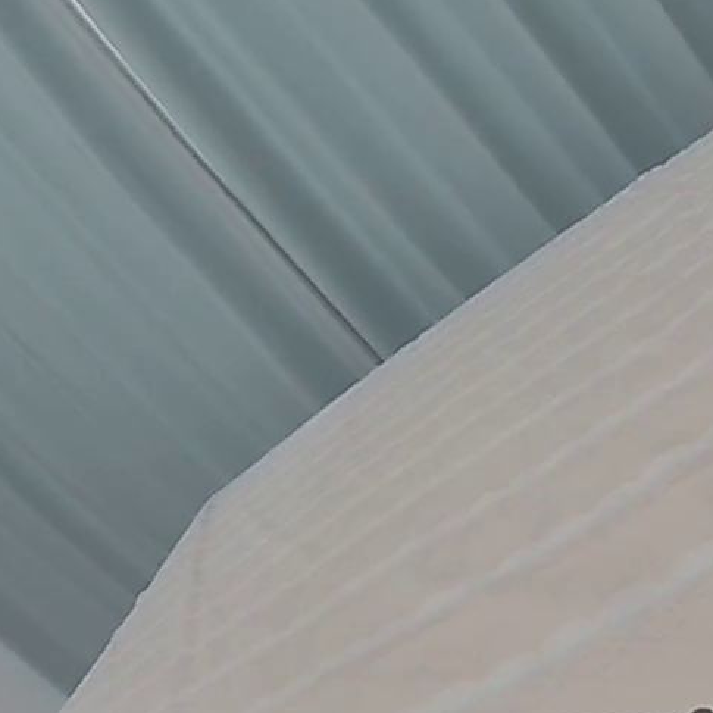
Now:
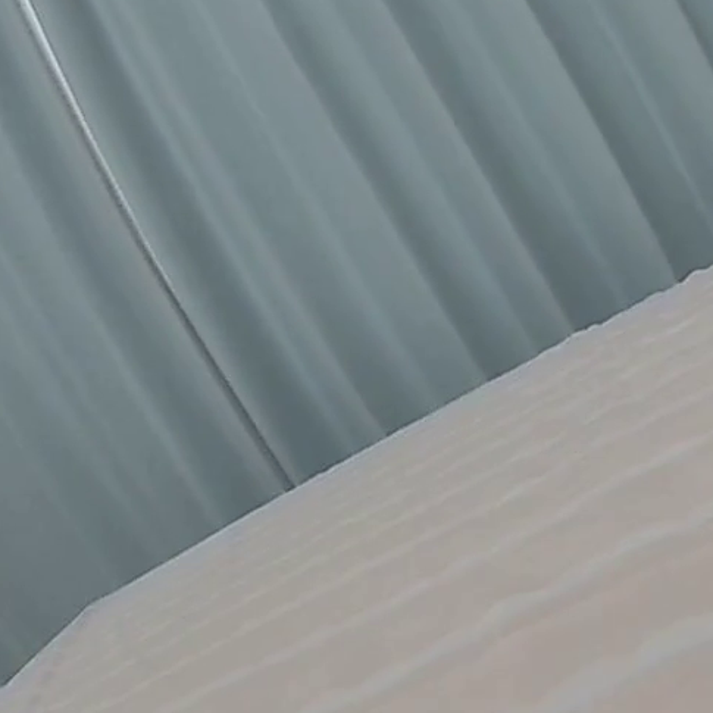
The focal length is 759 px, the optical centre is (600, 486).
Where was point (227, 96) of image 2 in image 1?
out of view
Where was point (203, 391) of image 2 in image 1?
[276, 282]
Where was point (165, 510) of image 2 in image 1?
[257, 401]
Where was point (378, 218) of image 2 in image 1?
[421, 86]
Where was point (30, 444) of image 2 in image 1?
[115, 362]
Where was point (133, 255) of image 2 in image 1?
[183, 163]
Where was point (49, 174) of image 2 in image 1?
[83, 100]
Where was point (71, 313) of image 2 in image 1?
[132, 231]
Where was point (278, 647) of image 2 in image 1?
[449, 516]
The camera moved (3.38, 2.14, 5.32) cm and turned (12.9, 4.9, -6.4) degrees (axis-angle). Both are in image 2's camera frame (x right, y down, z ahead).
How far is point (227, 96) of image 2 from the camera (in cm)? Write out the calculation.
In image 1: out of view, so can't triangulate
Depth by eye: about 115.8 cm
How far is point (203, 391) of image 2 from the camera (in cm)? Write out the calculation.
In image 1: (276, 282)
Lens distortion: too large to triangulate
Depth by eye: about 132.1 cm
